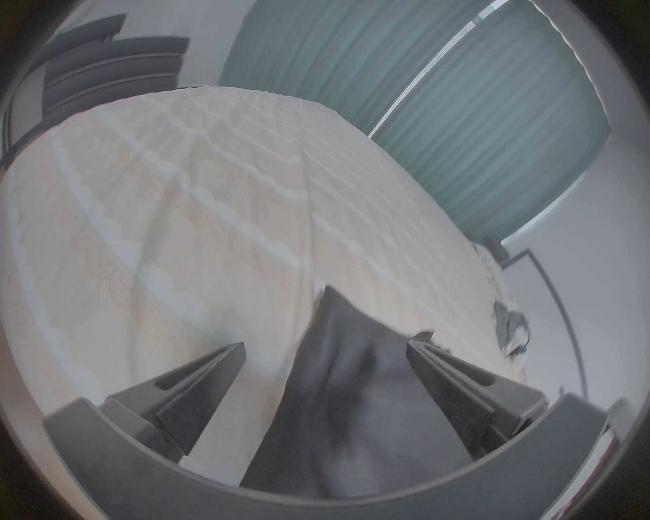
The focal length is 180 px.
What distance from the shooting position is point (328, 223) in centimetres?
20.7

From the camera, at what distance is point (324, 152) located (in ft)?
1.109

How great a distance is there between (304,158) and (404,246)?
23.3 cm

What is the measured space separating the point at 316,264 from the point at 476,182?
1830mm

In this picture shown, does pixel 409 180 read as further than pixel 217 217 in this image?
Yes

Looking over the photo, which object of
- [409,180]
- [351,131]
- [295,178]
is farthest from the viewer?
[409,180]

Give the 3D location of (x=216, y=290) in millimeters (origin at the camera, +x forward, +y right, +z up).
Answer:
(102, -70, -20)

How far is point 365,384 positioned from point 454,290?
0.388 m

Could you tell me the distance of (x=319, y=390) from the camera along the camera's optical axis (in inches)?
3.44

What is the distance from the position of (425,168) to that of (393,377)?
1.670 metres

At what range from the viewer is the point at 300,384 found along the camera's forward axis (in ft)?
0.283

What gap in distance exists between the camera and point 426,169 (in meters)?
1.281

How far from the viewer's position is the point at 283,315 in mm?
119

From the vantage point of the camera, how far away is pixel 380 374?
0.112 metres

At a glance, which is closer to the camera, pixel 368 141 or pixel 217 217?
pixel 217 217

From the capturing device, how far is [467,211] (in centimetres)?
136.9

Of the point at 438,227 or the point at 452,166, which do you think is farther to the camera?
the point at 452,166

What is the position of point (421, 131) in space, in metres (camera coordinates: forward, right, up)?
(1.097, 0.773, 1.026)

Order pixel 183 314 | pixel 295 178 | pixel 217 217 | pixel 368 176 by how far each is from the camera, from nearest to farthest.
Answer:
pixel 183 314
pixel 217 217
pixel 295 178
pixel 368 176

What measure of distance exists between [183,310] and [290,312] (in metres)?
0.071

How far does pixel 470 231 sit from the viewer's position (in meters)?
1.491

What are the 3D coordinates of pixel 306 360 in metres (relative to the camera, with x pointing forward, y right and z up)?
(0.098, -0.011, -0.061)
